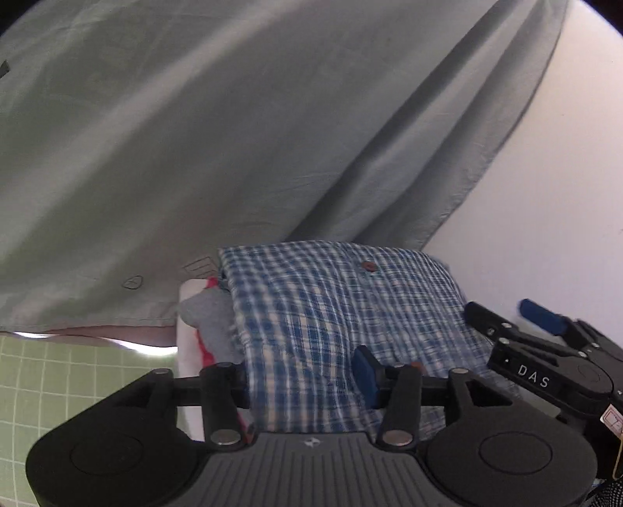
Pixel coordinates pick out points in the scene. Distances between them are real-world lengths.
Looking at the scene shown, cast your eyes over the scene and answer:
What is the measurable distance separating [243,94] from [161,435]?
0.274 metres

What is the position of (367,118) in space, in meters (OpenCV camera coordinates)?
(0.058, -0.189, 0.281)

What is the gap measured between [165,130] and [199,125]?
1.28 inches

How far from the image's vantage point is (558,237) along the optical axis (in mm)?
213

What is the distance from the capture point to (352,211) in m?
0.359

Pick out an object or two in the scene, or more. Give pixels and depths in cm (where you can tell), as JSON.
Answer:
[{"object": "folded blue plaid shirt", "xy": [331, 308]}, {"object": "green checked bed sheet", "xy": [58, 382]}, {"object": "pale grey-green curtain", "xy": [234, 137], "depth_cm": 25.2}]

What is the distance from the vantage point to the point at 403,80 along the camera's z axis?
254 mm

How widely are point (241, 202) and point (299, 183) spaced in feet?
0.227

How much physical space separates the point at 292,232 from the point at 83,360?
0.338m

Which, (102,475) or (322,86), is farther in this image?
(322,86)

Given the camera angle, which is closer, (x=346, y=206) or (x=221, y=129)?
(x=221, y=129)

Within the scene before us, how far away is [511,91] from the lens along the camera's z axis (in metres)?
0.237

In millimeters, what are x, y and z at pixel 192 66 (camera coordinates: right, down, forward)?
(-106, -193, 183)

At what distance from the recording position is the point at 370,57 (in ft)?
0.754

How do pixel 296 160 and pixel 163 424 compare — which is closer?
pixel 163 424

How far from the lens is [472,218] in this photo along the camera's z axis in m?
0.311

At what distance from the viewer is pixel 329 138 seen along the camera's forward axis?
28.8 cm

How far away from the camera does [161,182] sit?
0.837 ft
